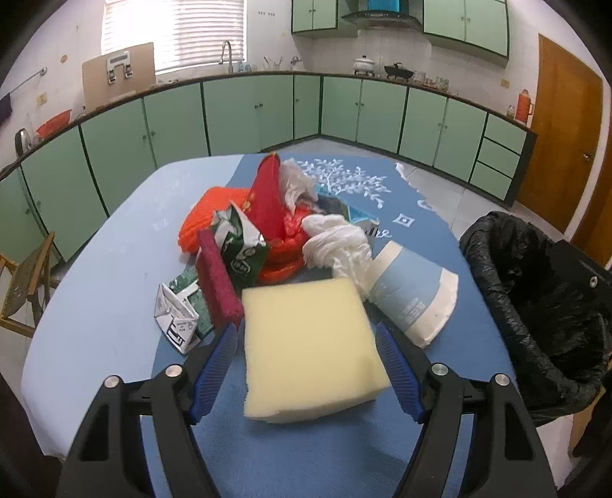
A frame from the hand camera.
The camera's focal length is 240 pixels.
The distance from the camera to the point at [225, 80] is 1.24m.
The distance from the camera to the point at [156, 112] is 1.02m.
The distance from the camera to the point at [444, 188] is 1.57m.
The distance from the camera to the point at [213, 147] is 1.51m.
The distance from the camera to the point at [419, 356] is 0.08m.
